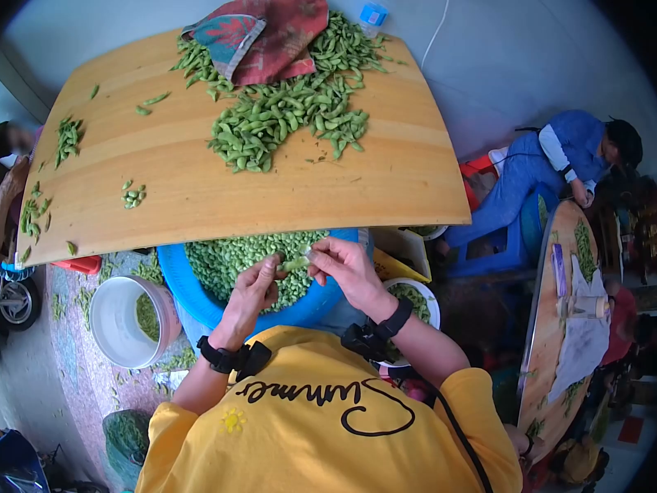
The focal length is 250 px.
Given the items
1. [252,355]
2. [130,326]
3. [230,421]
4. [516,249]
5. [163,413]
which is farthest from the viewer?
[516,249]

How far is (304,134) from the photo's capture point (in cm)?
40.0

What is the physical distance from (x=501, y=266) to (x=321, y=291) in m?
0.92

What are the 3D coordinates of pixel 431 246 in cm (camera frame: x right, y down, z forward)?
(54.9, -0.5, 126.9)

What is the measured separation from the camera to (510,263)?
919 mm

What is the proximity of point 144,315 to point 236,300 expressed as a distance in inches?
34.92

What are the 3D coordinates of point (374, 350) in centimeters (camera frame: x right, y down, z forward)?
(6.7, 14.5, 33.1)

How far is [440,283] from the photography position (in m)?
1.26

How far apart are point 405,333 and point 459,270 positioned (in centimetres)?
109.4

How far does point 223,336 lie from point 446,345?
30.3 centimetres

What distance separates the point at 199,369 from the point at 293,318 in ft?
0.79

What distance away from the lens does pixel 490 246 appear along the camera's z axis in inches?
56.48

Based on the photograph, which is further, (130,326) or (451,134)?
(451,134)

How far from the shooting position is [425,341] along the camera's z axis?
0.30 meters

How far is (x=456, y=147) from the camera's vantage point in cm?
115.4

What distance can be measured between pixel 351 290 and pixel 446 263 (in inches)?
44.38

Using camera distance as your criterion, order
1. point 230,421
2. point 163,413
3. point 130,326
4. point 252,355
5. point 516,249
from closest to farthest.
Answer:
point 230,421 < point 163,413 < point 252,355 < point 130,326 < point 516,249

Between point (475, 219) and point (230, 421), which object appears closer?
point (230, 421)

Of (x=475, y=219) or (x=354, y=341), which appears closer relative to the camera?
(x=354, y=341)

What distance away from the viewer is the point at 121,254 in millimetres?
881

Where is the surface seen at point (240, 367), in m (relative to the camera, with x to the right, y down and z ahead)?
(-0.129, 0.179, 0.327)

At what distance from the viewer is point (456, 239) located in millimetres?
1147

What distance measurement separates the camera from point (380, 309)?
0.32 m
